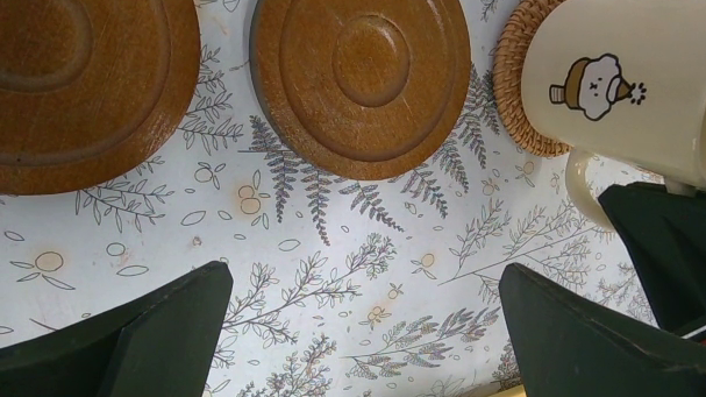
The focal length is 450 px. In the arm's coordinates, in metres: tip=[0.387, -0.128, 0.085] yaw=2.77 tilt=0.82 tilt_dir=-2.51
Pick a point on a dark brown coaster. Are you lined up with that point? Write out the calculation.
Dark brown coaster: at (99, 28)
Where the gripper would land if it went straight down: (287, 225)
Error right in the picture ≈ -0.068 m
Error up in the picture ≈ 0.081 m
Picture right, in the arm's axes = (cos(yaw), sin(yaw)) = (cos(2.77), sin(2.77)) = (-0.932, 0.363)
Picture up, in the arm's axes = (-sin(yaw), cos(yaw)) = (-0.363, -0.932)
Move = error right × picture right + error up × picture up = -0.068 × (-0.932, 0.363) + 0.081 × (-0.363, -0.932) = (0.034, -0.100) m
Target = tip + move = (0.387, -0.128) + (0.034, -0.100) = (0.421, -0.228) m
Length of the move = √(0.034² + (-0.100)²) = 0.106 m
Lined up (within 0.02 m)? 0.106 ≥ 0.02, so no
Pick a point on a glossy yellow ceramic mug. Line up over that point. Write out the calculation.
Glossy yellow ceramic mug: at (634, 77)
Where the gripper would land if it went straight down: (287, 225)
Error right in the picture ≈ 0.127 m
Error up in the picture ≈ 0.067 m
Picture right, in the arm's axes = (cos(yaw), sin(yaw)) = (cos(2.77), sin(2.77)) = (-0.932, 0.363)
Picture up, in the arm's axes = (-sin(yaw), cos(yaw)) = (-0.363, -0.932)
Move = error right × picture right + error up × picture up = 0.127 × (-0.932, 0.363) + 0.067 × (-0.363, -0.932) = (-0.143, -0.016) m
Target = tip + move = (0.387, -0.128) + (-0.143, -0.016) = (0.244, -0.144) m
Length of the move = √((-0.143)² + (-0.016)²) = 0.144 m
Lined up before moving (within 0.02 m)? 0.144 ≥ 0.02, so no
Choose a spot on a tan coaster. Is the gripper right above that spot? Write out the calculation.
Tan coaster: at (361, 44)
Where the gripper would land if it went straight down: (287, 225)
Error right in the picture ≈ 0.034 m
Error up in the picture ≈ 0.082 m
Picture right, in the arm's axes = (cos(yaw), sin(yaw)) = (cos(2.77), sin(2.77)) = (-0.932, 0.363)
Picture up, in the arm's axes = (-sin(yaw), cos(yaw)) = (-0.363, -0.932)
Move = error right × picture right + error up × picture up = 0.034 × (-0.932, 0.363) + 0.082 × (-0.363, -0.932) = (-0.061, -0.064) m
Target = tip + move = (0.387, -0.128) + (-0.061, -0.064) = (0.326, -0.192) m
Length of the move = √((-0.061)² + (-0.064)²) = 0.088 m
Lined up (within 0.02 m)? 0.088 ≥ 0.02, so no
